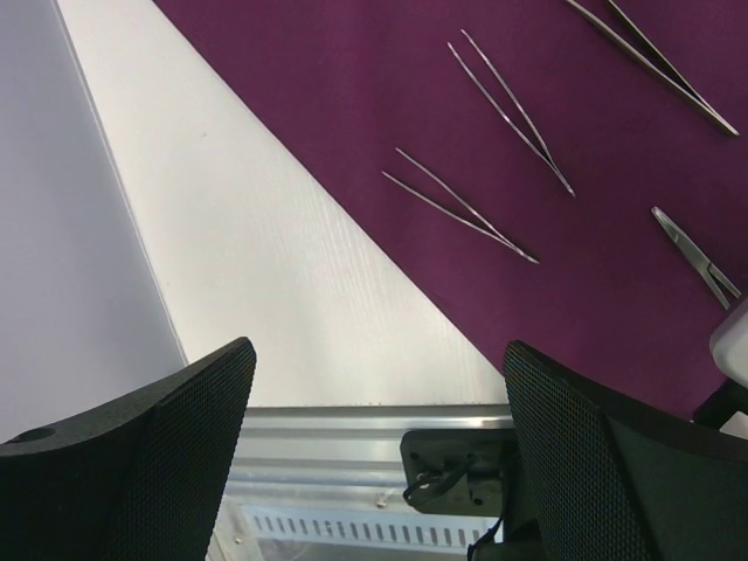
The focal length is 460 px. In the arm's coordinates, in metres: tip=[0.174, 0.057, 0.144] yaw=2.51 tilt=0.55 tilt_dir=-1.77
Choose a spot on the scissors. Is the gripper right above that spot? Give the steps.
Scissors: at (697, 257)
Spot straight below the gripper: (436, 240)
Offset right in the picture: about 0.138 m
Offset up in the picture: about 0.001 m
Picture right, in the arm's axes = (cos(yaw), sin(yaw)) = (cos(2.51), sin(2.51)) = (-0.807, 0.590)
Picture up, in the arm's axes = (-sin(yaw), cos(yaw)) = (-0.590, -0.807)
Move = offset right * picture right + offset up * picture up = 0.138 * (-0.807, 0.590) + 0.001 * (-0.590, -0.807) = (-0.112, 0.081) m
New position = tip + move = (0.174, 0.057) + (-0.112, 0.081) = (0.062, 0.138) m
Distance to move = sqrt((-0.112)^2 + 0.081^2) = 0.138 m
Lined up (within 0.02 m)? 0.138 >= 0.02, so no
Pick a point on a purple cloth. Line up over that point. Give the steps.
Purple cloth: at (352, 81)
Spot straight below the gripper: (436, 240)
Offset right in the picture: about -0.049 m
Offset up in the picture: about 0.086 m
Picture right, in the arm's axes = (cos(yaw), sin(yaw)) = (cos(2.51), sin(2.51)) = (-0.807, 0.590)
Picture up, in the arm's axes = (-sin(yaw), cos(yaw)) = (-0.590, -0.807)
Move = offset right * picture right + offset up * picture up = -0.049 * (-0.807, 0.590) + 0.086 * (-0.590, -0.807) = (-0.011, -0.098) m
New position = tip + move = (0.174, 0.057) + (-0.011, -0.098) = (0.163, -0.041) m
Distance to move = sqrt((-0.011)^2 + (-0.098)^2) = 0.099 m
Already lined up (within 0.02 m)? 0.099 >= 0.02, so no
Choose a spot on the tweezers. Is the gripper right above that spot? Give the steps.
Tweezers: at (660, 67)
Spot straight below the gripper: (436, 240)
Offset right in the picture: about 0.101 m
Offset up in the picture: about 0.092 m
Picture right, in the arm's axes = (cos(yaw), sin(yaw)) = (cos(2.51), sin(2.51)) = (-0.807, 0.590)
Picture up, in the arm's axes = (-sin(yaw), cos(yaw)) = (-0.590, -0.807)
Move = offset right * picture right + offset up * picture up = 0.101 * (-0.807, 0.590) + 0.092 * (-0.590, -0.807) = (-0.136, -0.015) m
New position = tip + move = (0.174, 0.057) + (-0.136, -0.015) = (0.038, 0.042) m
Distance to move = sqrt((-0.136)^2 + (-0.015)^2) = 0.137 m
Lined up (within 0.02 m)? 0.137 >= 0.02, so no
